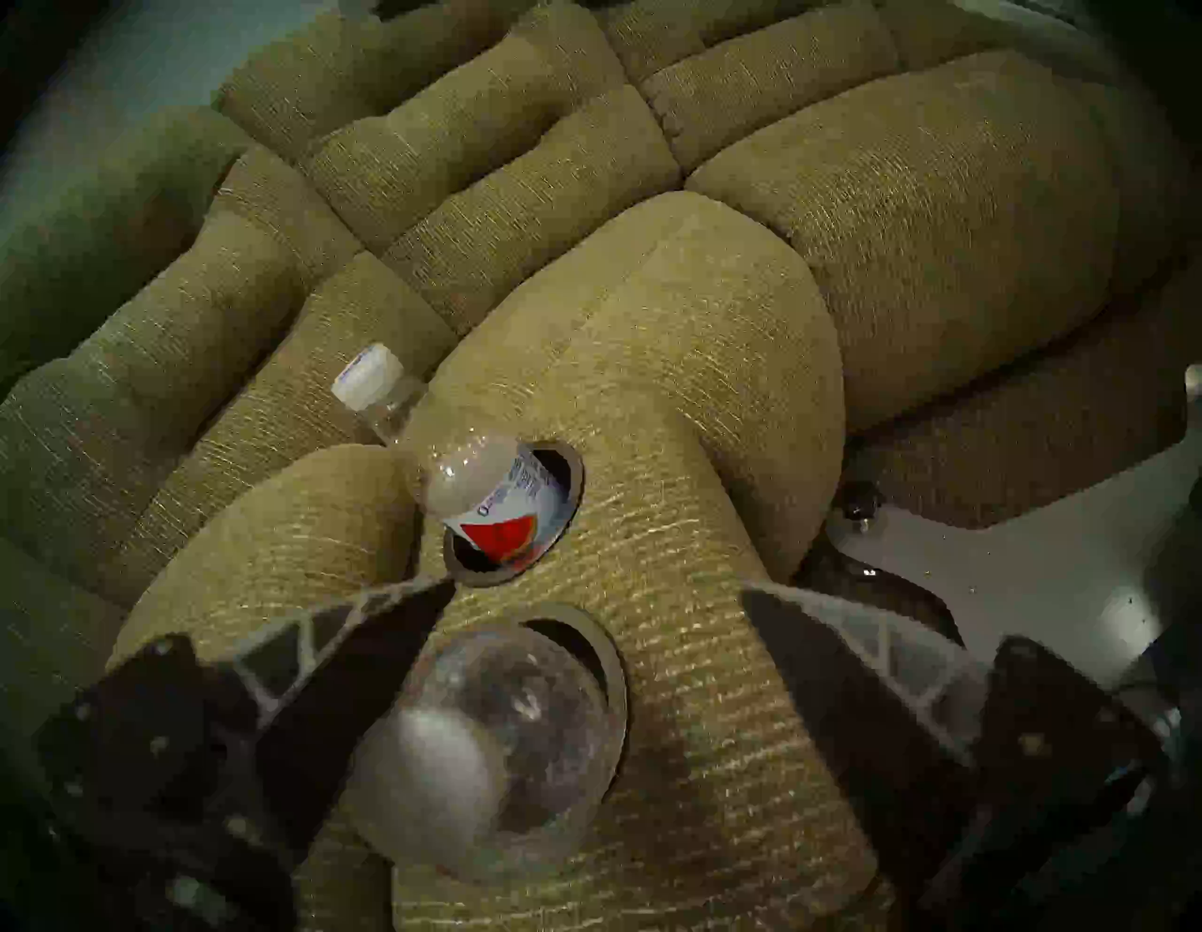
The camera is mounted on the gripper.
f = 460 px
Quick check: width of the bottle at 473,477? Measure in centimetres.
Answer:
Approx. 5.7 cm
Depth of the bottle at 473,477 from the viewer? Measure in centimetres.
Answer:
Approx. 23.9 cm
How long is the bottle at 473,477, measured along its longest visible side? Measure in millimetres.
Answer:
Approx. 139 mm
